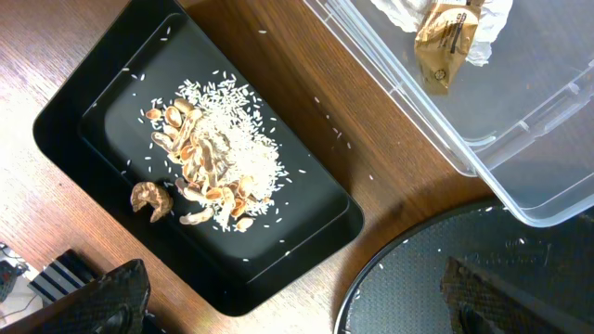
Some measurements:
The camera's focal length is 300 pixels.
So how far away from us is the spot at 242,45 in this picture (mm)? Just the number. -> 273
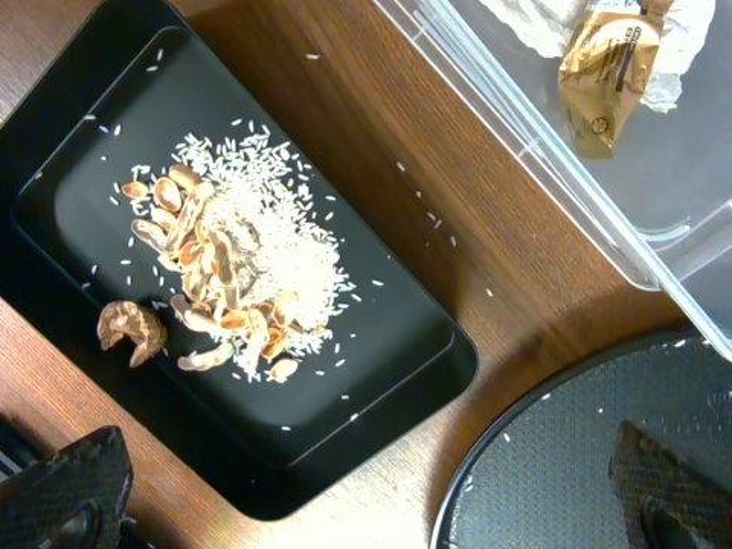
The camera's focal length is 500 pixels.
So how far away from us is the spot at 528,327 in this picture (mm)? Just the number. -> 308
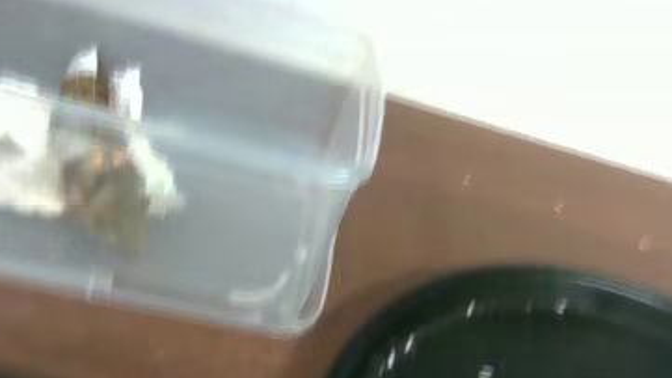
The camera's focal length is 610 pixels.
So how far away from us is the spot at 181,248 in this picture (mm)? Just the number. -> 327
